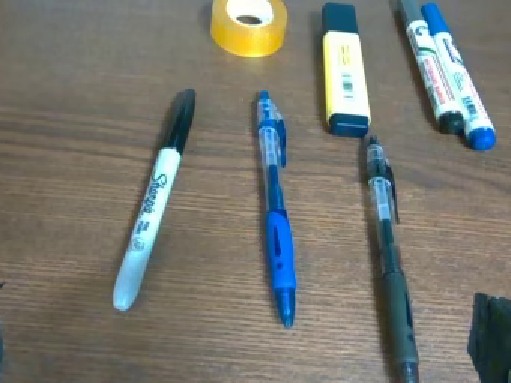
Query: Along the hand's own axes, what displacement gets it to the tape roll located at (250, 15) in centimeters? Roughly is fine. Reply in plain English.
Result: 0 centimetres to the right, 1 centimetre up and 29 centimetres forward, gripper frame.
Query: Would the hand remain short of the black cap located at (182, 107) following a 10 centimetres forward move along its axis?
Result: yes
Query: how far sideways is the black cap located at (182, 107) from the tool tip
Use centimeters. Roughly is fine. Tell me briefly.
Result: Should be 4 centimetres to the left.
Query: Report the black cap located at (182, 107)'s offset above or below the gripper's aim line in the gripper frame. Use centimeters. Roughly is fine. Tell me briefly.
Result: Move 3 centimetres down.
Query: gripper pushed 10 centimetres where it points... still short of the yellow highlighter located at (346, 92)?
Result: yes
